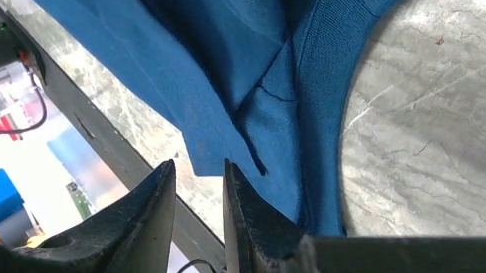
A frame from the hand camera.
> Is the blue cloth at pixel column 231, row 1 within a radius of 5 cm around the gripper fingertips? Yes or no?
No
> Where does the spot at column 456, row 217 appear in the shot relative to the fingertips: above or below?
Below
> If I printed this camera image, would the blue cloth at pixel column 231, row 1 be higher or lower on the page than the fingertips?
Higher
